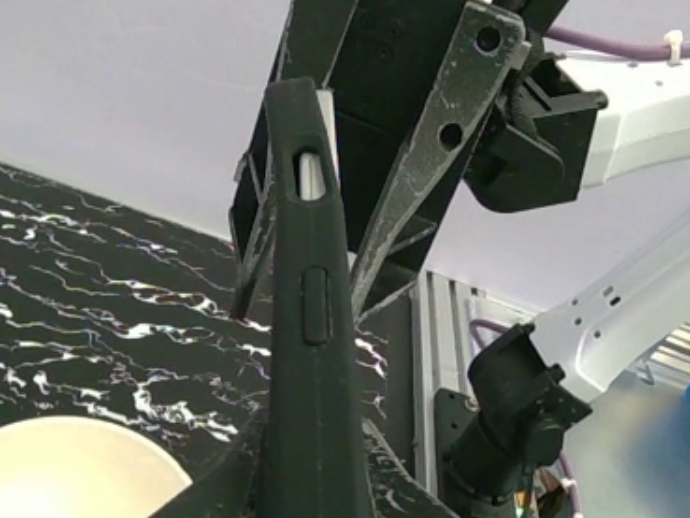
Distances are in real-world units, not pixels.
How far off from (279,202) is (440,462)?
1.753 ft

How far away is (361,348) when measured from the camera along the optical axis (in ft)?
2.40

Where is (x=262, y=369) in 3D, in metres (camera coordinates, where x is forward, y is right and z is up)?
(0.648, -0.074, -0.100)

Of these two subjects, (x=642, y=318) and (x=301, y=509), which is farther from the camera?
(x=642, y=318)

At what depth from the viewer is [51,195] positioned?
0.74 meters

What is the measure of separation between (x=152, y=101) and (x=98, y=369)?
0.33 m

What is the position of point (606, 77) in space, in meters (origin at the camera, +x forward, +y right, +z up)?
(0.392, 0.136, 0.093)

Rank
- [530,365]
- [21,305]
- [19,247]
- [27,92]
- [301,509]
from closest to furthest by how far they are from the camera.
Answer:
[301,509] < [530,365] < [21,305] < [19,247] < [27,92]

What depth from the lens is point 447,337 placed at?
79.4cm

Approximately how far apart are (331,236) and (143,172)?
0.74 meters

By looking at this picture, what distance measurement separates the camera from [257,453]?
11.2cm

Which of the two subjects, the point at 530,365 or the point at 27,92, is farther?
the point at 27,92

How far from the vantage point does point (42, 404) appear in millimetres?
528

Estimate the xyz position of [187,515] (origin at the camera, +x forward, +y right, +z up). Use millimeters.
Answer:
(88, -20, -32)

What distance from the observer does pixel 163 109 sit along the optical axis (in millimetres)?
788

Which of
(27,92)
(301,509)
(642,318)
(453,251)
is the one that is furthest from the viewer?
(453,251)

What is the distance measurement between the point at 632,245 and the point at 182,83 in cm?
54.1

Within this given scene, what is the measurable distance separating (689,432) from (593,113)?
23.39 inches

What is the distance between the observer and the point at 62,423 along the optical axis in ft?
1.42

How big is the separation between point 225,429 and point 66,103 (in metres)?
0.42

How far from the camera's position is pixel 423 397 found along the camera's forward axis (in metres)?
0.70

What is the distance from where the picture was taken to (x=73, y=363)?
0.57 meters
